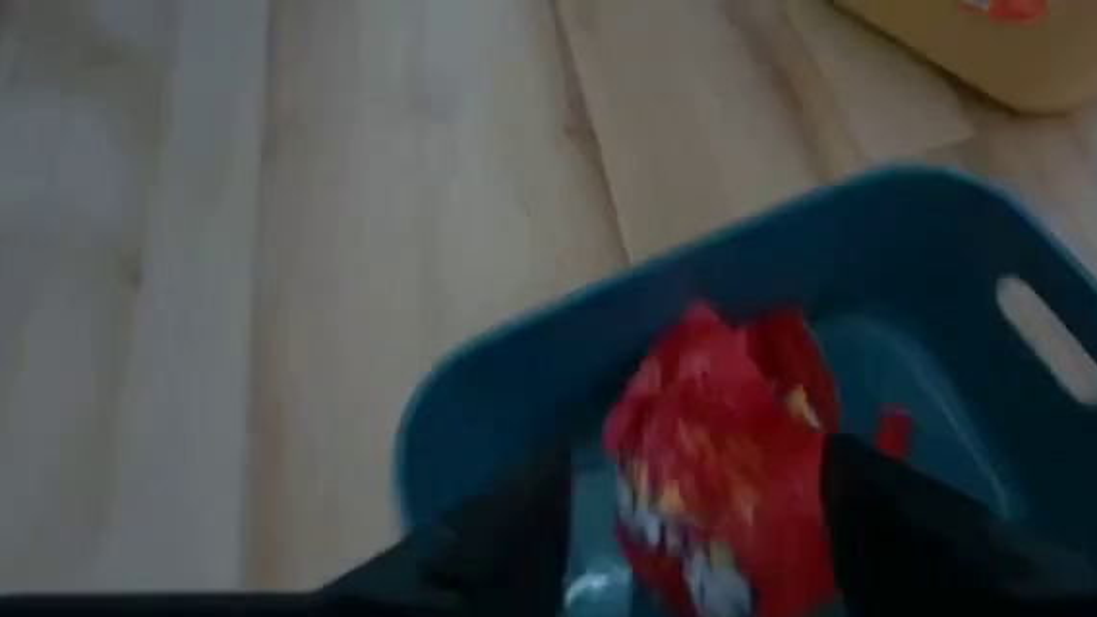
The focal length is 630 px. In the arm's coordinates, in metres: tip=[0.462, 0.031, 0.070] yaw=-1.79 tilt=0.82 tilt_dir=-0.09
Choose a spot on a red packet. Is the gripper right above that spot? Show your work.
Red packet: pixel (726, 484)
Spot straight below the gripper: (692, 502)
Error right in the image ~ 0.008 m
Error up in the image ~ 0.004 m
Image right, in the arm's axes = (cos(yaw), sin(yaw)) = (cos(-1.79), sin(-1.79)) = (-0.217, -0.976)
Image up, in the arm's axes = (-sin(yaw), cos(yaw)) = (0.976, -0.217)
Move = error right * image right + error up * image up = 0.008 * (-0.217, -0.976) + 0.004 * (0.976, -0.217) = (0.002, -0.009) m
Goal = tip + move = (0.462, 0.031) + (0.002, -0.009) = (0.464, 0.022) m
Distance to move = sqrt(0.002**2 + (-0.009)**2) = 0.009 m
Lined up (within 0.02 m)? 0.009 < 0.02, so yes
